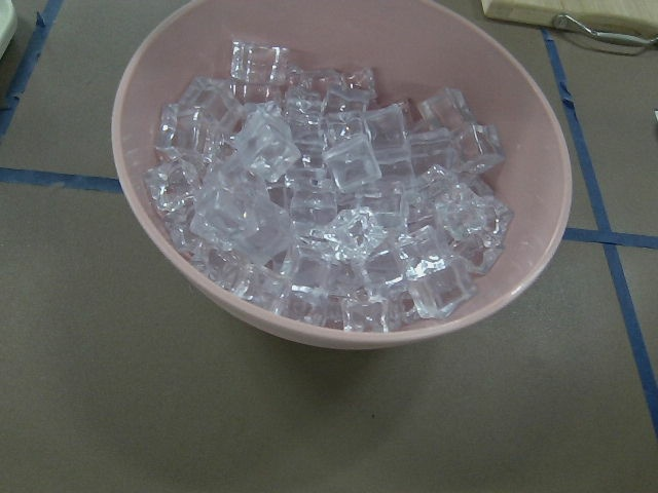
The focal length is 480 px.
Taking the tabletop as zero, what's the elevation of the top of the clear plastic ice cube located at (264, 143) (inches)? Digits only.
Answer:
3.1
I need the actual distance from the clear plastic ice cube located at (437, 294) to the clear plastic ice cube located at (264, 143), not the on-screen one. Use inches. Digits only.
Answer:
4.3
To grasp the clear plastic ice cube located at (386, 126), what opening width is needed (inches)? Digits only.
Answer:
0.8
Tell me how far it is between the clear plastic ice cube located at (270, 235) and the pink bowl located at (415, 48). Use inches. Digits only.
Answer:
5.8
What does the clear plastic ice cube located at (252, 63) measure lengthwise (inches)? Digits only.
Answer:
1.2
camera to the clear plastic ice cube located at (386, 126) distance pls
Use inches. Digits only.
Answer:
10.1
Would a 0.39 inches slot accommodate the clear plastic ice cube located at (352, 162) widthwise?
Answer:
no
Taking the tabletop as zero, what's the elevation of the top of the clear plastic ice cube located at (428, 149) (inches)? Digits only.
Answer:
2.5
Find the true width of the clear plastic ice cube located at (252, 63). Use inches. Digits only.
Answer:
0.9
